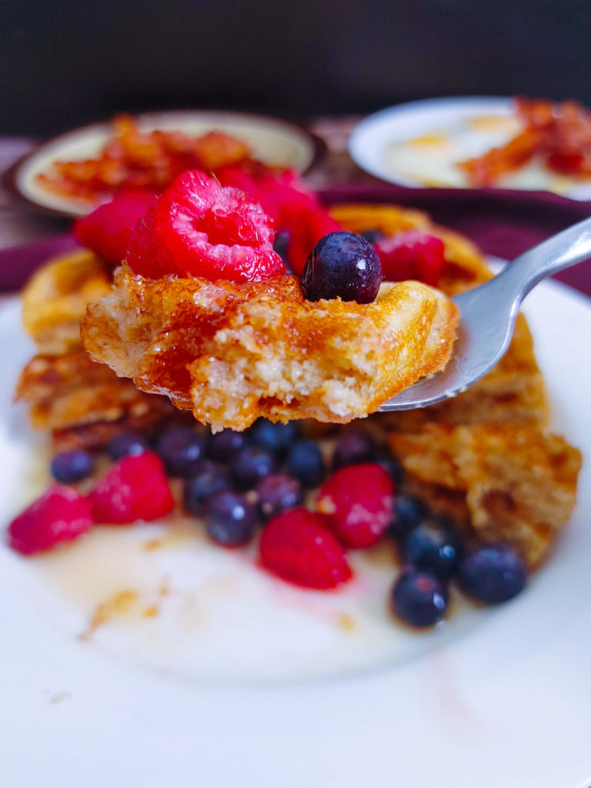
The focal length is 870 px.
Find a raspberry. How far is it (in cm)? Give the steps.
Location: (204, 234)
Edges: (136, 228), (272, 240)
Apparent size = √((272 − 136)² + (240 − 228)²) = 137 px
True size ≈ 2.2 cm
Depth = focal length × true size / apparent size = 870 × 2.2 / 137 = 14.0 cm
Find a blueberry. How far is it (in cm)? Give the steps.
Location: (342, 269)
Edges: (302, 274), (381, 265)
Apparent size = √((381 − 302)² + (274 − 265)²) = 80 px
True size ≈ 1.3 cm
Depth = focal length × true size / apparent size = 870 × 1.3 / 80 = 14.1 cm
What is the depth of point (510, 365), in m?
0.194
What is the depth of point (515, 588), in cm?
16.6
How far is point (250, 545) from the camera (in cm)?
18.8
